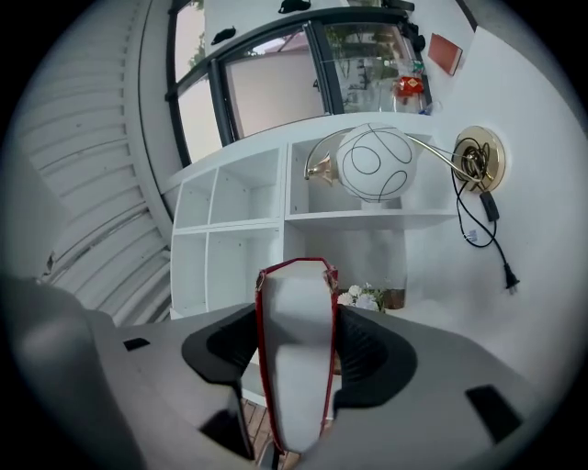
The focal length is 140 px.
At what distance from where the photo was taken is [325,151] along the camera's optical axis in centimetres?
46.4

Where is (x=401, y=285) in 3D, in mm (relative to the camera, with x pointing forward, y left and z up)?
(501, -462, -222)

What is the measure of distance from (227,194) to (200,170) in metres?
0.48

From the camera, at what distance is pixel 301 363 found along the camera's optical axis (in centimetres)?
8.3

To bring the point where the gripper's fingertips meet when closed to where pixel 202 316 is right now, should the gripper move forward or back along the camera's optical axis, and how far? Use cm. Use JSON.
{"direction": "back", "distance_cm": 3.5}

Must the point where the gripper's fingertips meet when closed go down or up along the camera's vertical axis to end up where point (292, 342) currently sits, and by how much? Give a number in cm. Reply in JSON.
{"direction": "down", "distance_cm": 2.5}

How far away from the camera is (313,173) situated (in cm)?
23.4

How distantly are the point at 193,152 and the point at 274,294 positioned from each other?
1855 millimetres

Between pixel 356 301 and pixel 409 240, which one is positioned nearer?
pixel 356 301

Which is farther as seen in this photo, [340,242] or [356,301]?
[340,242]

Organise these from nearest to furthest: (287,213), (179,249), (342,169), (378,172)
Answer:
(378,172) → (342,169) → (287,213) → (179,249)

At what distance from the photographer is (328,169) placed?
219mm

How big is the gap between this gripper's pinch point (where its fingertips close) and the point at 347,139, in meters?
0.22

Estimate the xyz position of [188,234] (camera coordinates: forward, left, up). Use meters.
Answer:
(0.568, 0.513, 0.003)

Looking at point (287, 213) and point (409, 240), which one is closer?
point (287, 213)

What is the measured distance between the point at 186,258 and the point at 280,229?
643mm

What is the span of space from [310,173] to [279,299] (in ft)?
0.71

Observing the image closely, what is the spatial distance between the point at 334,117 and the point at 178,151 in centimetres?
166.6

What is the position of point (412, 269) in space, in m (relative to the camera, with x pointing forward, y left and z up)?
(0.466, -0.477, -0.141)

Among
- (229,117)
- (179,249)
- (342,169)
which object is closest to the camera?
(342,169)

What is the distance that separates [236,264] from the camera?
2.104 feet

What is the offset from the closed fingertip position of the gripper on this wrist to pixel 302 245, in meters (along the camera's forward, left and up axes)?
(0.453, -0.034, 0.011)

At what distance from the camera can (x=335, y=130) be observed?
0.53 m

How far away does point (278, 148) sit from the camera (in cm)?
45.3

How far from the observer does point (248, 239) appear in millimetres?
709

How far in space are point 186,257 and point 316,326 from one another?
854 millimetres

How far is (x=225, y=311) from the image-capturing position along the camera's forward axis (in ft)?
0.28
